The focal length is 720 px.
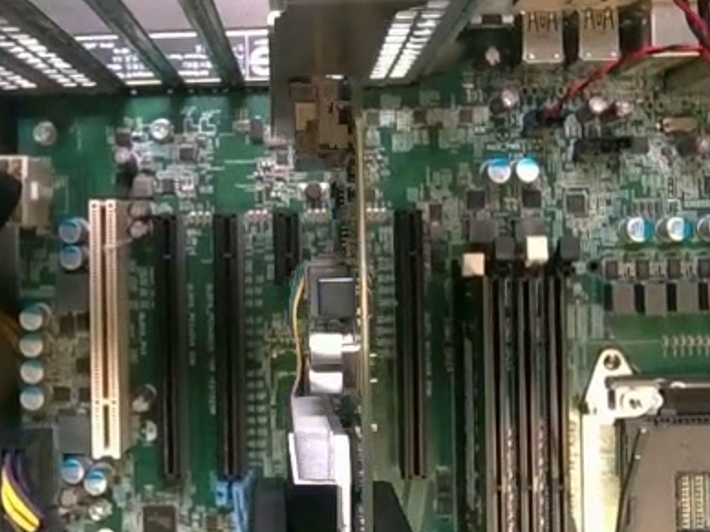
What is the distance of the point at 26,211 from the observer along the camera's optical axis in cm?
22.3

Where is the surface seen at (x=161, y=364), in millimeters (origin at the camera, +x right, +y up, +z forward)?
(-66, -34, 243)

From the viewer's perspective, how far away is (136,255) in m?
0.245

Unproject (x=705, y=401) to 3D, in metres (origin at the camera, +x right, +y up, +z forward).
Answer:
(0.116, -0.045, 0.259)

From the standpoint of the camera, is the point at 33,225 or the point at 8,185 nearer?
the point at 8,185

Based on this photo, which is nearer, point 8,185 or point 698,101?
point 8,185

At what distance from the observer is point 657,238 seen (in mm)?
256

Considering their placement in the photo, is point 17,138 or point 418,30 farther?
point 17,138

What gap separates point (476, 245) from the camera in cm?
25.2

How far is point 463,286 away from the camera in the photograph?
250 millimetres

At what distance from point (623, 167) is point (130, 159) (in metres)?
0.168

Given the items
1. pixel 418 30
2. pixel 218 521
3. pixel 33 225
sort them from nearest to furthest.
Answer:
1. pixel 418 30
2. pixel 33 225
3. pixel 218 521

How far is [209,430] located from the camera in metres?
0.250

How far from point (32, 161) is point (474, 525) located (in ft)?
0.629

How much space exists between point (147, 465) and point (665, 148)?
0.209 meters

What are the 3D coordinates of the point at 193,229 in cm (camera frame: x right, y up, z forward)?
(-5.7, 1.3, 24.8)

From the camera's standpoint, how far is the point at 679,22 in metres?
0.227

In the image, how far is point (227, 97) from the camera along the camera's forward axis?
24.7 centimetres

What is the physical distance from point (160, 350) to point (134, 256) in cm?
3.4

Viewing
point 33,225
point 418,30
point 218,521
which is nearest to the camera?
point 418,30

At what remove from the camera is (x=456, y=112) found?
252 mm

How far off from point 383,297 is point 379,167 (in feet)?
0.147

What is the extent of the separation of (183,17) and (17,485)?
149 millimetres
